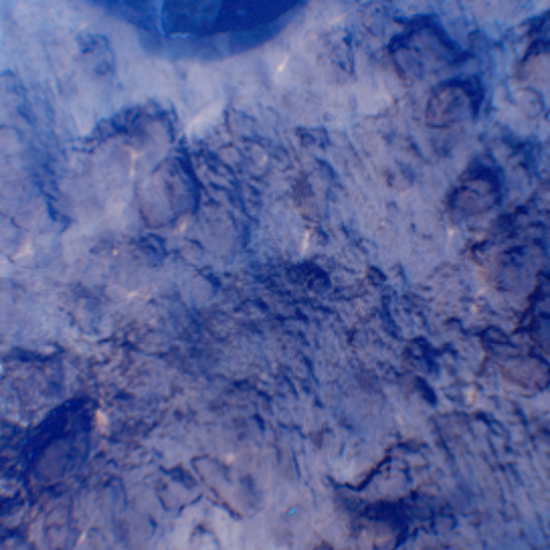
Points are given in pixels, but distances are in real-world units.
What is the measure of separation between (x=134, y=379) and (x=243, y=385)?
3.08ft

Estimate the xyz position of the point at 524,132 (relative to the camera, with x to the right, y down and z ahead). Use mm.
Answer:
(1972, -1115, 4889)

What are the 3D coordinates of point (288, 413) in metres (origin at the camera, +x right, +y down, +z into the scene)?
(0.14, 1.19, 5.56)

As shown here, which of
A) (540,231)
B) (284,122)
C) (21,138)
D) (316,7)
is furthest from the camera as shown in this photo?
(21,138)

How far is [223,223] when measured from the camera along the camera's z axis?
590 centimetres

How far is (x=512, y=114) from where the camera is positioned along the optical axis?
499 cm

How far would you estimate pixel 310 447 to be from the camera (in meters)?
5.37

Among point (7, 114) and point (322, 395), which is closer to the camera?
point (322, 395)

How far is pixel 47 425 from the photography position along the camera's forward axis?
5.63 meters

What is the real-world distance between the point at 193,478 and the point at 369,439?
5.10 feet

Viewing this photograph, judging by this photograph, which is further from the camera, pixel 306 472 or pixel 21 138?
pixel 21 138

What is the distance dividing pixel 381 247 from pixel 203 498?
101 inches

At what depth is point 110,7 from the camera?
738 cm

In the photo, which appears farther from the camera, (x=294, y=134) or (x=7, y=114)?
(x=7, y=114)

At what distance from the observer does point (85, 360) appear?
18.7 feet

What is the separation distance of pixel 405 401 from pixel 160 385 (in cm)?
214

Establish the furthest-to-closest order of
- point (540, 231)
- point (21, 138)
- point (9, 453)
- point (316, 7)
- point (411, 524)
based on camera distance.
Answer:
point (21, 138) → point (316, 7) → point (9, 453) → point (411, 524) → point (540, 231)

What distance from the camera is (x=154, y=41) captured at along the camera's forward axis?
22.5ft

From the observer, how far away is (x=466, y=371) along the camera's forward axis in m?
4.96

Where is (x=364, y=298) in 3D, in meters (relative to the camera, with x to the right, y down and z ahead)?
(0.78, 0.20, 5.40)

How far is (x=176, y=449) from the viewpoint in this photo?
567 centimetres

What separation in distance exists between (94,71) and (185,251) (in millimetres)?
2441

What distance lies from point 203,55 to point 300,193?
1.98m
